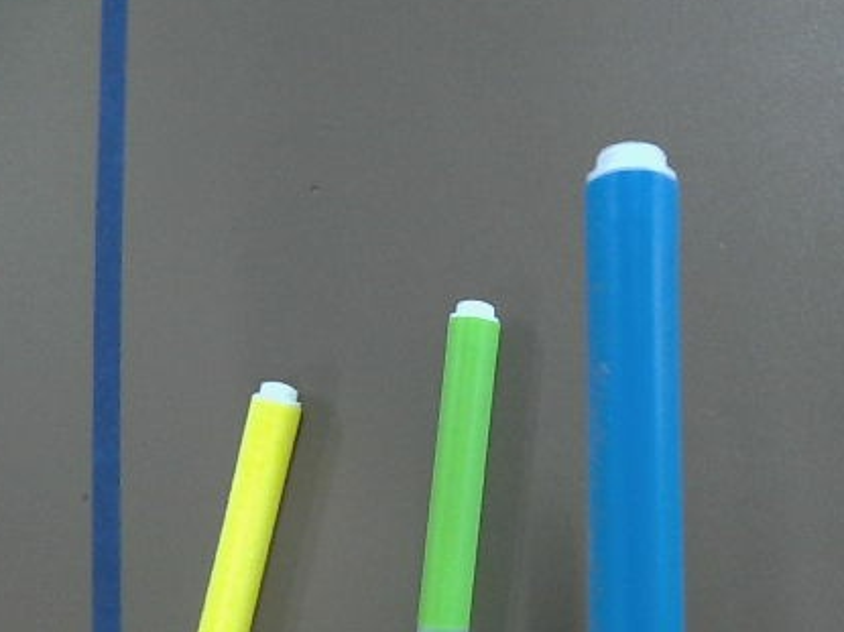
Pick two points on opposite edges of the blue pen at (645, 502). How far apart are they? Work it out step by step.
True size ≈ 1.4 cm
Endpoints: (590, 503), (680, 502)
Size in pixels = √((680 − 590)² + (503 − 502)²) = 90 px
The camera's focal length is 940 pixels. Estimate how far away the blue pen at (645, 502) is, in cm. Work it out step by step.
Depth = focal length × true size / size in pixels = 940 × 1.4 / 90 = 14.6 cm
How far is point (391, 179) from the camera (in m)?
0.31
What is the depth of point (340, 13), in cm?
32.2
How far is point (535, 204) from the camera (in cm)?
30.1
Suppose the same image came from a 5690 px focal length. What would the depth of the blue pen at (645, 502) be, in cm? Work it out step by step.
Depth = focal length × true size / size in pixels = 5690 × 1.4 / 90 = 88.5 cm
